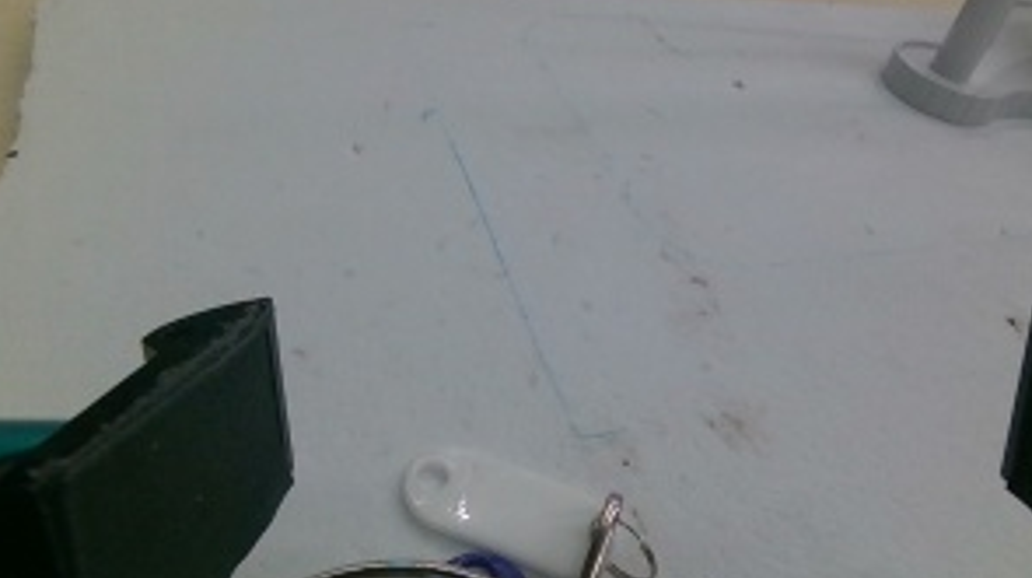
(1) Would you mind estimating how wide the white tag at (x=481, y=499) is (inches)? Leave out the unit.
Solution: 0.8
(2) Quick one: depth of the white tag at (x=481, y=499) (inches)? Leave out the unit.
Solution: 6.8
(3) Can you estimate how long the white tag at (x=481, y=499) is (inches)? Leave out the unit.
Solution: 1.8
